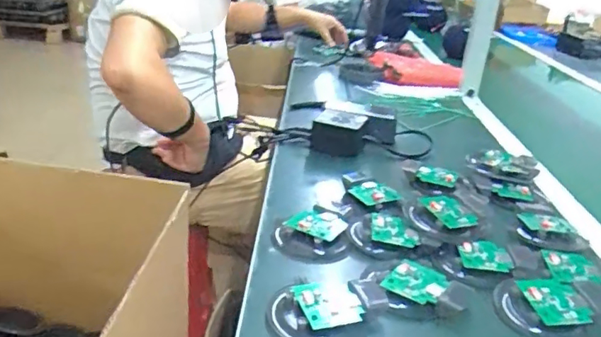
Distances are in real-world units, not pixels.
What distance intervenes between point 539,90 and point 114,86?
1.696 m

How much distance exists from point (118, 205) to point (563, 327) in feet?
2.288

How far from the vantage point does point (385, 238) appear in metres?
0.615

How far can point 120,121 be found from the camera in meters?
1.105

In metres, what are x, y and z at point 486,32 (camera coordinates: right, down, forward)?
(0.417, -0.306, 1.207)

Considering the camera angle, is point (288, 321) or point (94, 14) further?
point (94, 14)

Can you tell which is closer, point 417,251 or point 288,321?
point 288,321

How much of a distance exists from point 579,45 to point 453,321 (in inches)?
68.40

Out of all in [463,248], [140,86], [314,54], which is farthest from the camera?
[314,54]

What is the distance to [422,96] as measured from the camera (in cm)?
123.1

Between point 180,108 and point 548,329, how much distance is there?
0.759m

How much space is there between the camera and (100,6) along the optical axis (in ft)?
3.638

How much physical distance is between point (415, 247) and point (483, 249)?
0.243 feet

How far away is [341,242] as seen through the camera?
0.616 meters

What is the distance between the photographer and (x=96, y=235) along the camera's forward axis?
3.217 feet

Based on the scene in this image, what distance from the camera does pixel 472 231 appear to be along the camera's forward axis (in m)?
0.621

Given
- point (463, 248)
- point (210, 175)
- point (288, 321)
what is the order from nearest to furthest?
point (288, 321)
point (463, 248)
point (210, 175)

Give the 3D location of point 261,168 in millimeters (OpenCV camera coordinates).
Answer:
(-85, -1, 1162)

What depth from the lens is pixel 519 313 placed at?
1.705ft

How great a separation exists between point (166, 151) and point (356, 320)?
0.755m

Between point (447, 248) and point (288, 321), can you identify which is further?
point (447, 248)

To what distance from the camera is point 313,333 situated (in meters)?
0.466

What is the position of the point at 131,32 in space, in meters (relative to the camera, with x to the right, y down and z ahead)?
(-0.292, -0.235, 0.931)
